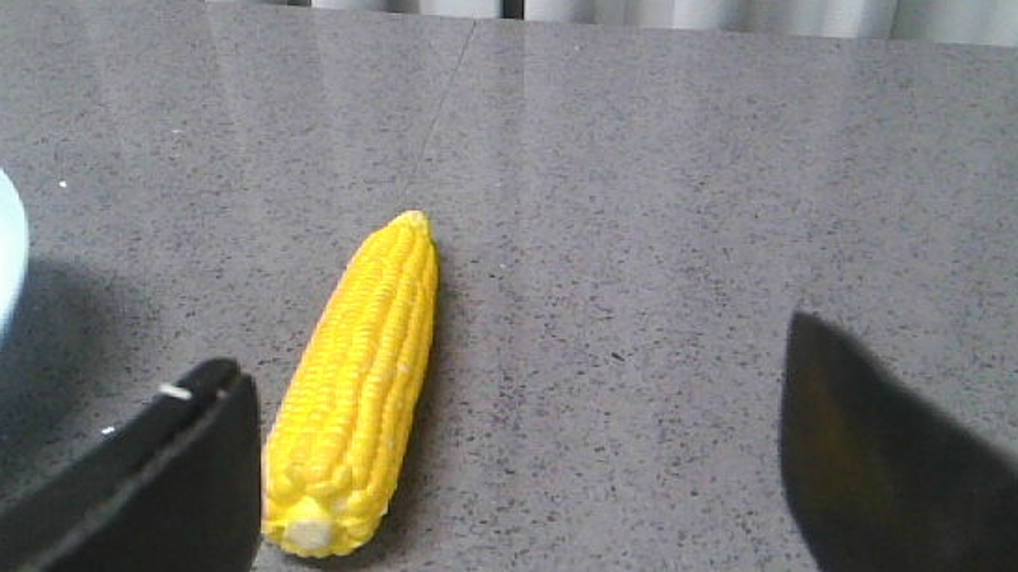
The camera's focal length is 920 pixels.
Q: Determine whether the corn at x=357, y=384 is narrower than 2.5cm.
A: nope
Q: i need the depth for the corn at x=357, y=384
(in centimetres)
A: 32cm
